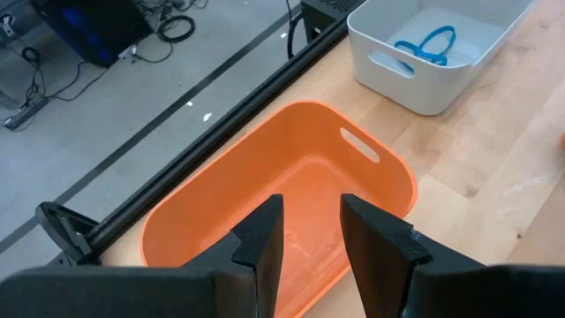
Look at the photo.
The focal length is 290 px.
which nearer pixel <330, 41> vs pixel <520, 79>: pixel <520, 79>
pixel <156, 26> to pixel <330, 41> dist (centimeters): 223.9
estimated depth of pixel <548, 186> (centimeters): 26.5
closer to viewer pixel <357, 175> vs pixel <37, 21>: pixel <357, 175>
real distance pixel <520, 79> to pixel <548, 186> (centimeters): 13.6
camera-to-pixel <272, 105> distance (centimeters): 38.3
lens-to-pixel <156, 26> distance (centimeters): 217.9
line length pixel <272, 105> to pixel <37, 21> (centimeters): 259.2
